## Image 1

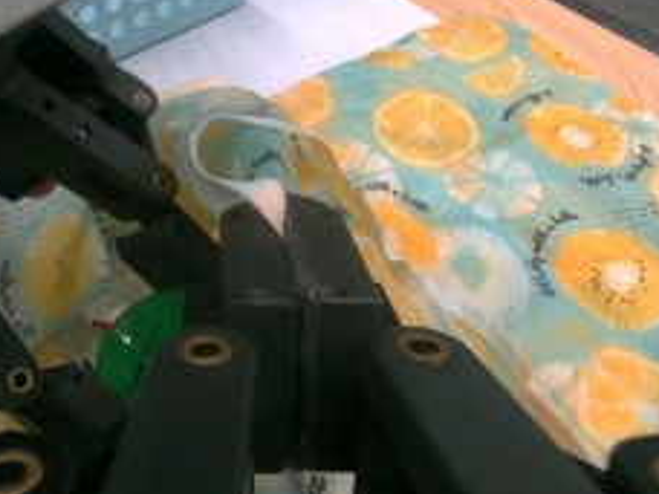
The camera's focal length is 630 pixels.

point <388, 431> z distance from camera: 8.6cm
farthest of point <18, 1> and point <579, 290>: Point <579, 290>
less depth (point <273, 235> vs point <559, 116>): Point <273, 235>
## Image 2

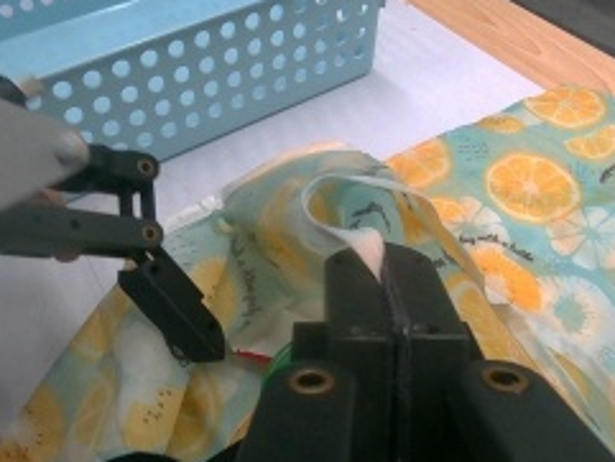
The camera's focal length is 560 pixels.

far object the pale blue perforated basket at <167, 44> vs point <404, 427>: The pale blue perforated basket at <167, 44>
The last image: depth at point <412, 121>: 35.2cm
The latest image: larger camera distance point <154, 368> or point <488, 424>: Point <154, 368>
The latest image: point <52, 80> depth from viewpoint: 26.1cm
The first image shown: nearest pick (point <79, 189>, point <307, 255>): Point <307, 255>
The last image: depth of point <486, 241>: 27.9cm
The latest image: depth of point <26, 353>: 25.6cm
